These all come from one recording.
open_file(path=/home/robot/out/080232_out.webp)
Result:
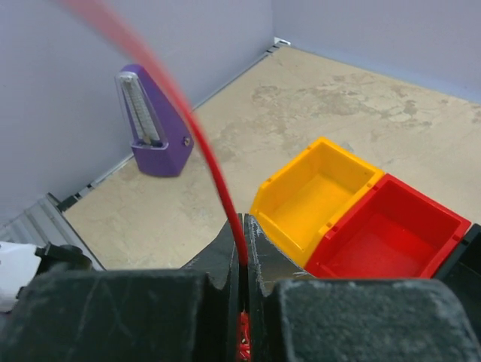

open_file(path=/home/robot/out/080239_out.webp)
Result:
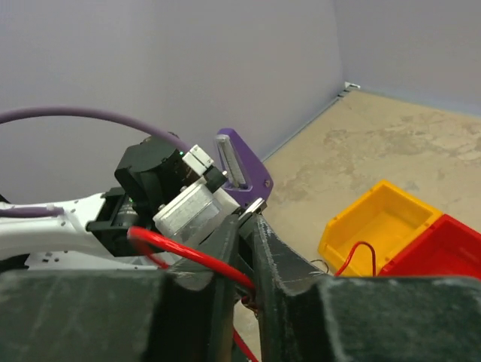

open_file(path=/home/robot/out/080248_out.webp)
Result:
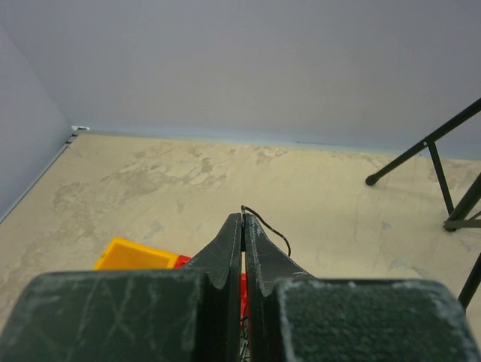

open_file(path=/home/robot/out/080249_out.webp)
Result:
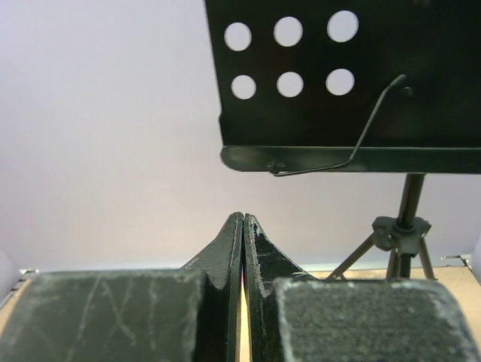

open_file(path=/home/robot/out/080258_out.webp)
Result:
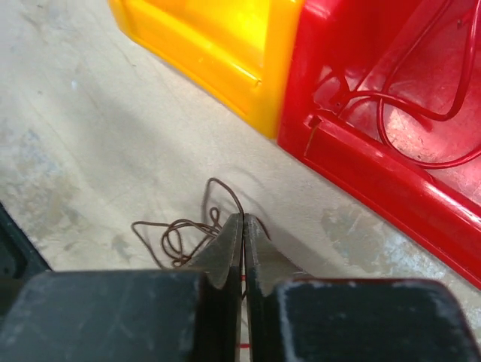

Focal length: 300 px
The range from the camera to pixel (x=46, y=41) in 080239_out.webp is 513 mm.
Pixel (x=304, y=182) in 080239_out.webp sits 730 mm from the camera.
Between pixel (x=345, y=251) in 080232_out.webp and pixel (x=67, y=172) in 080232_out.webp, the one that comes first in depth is pixel (x=345, y=251) in 080232_out.webp.
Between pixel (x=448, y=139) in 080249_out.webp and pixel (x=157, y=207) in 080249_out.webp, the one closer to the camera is pixel (x=448, y=139) in 080249_out.webp.
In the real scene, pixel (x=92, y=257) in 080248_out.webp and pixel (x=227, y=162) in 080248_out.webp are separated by 325 mm, point to point.
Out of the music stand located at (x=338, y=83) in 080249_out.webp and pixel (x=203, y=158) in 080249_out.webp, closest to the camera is the music stand located at (x=338, y=83) in 080249_out.webp.
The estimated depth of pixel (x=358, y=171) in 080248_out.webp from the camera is 598 mm.
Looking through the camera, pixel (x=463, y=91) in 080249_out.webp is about 233 mm away.
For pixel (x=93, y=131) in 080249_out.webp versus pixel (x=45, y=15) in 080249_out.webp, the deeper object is pixel (x=93, y=131) in 080249_out.webp.
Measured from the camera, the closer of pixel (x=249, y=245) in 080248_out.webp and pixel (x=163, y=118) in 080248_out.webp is pixel (x=249, y=245) in 080248_out.webp.
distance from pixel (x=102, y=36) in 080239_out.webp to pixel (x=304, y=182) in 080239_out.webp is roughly 528 mm
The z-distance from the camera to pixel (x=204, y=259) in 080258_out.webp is 88 mm.
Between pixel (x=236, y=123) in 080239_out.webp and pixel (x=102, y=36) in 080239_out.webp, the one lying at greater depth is pixel (x=236, y=123) in 080239_out.webp.
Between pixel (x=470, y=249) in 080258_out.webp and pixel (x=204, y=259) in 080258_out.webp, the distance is 89 mm.
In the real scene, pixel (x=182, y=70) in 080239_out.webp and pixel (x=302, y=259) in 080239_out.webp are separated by 658 mm, point to point.
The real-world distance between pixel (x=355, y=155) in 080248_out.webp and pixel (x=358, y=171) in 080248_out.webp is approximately 44 mm.
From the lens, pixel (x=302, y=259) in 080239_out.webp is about 90 mm away.
